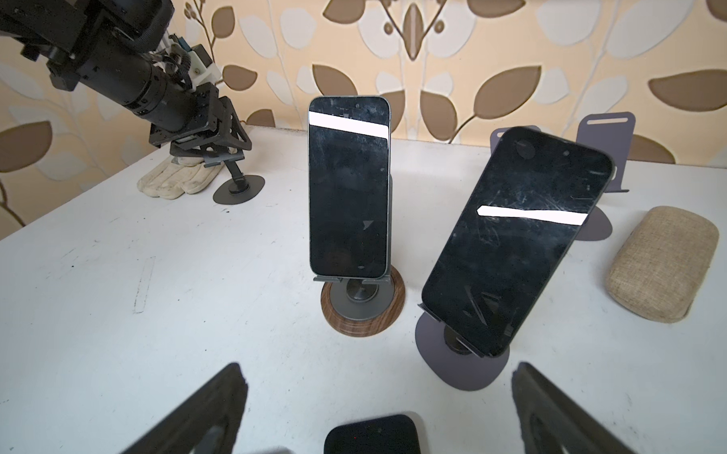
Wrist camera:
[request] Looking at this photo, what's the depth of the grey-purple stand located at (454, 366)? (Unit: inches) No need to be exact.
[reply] 9 in
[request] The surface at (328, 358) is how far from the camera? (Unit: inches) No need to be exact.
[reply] 10 in
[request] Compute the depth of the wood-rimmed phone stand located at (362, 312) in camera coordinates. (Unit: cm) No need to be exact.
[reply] 28 cm
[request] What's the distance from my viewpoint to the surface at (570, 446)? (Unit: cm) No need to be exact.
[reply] 7 cm
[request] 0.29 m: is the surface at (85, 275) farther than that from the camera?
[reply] yes
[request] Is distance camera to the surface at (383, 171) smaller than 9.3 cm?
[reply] no
